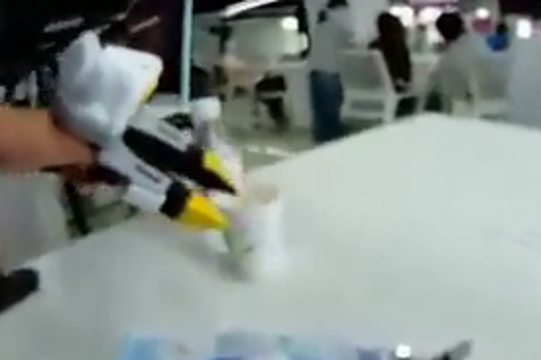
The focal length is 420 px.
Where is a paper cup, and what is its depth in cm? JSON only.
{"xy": [254, 237], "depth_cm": 40.3}
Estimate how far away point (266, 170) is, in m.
0.775
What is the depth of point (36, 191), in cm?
154.9
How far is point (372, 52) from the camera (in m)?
2.809
